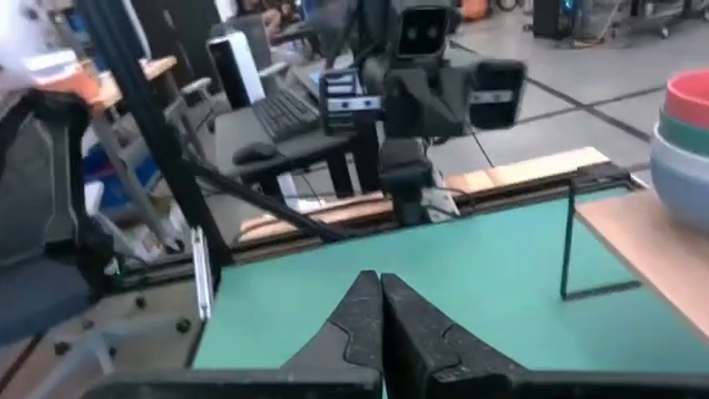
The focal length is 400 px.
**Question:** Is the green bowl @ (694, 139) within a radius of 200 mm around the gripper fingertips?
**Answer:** No

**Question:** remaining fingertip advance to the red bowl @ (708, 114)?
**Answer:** Approx. 22.7 cm

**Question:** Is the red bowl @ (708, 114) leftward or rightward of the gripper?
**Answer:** Right

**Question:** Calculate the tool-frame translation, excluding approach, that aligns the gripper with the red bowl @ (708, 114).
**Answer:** Right: 28.0 cm; up: 2.7 cm

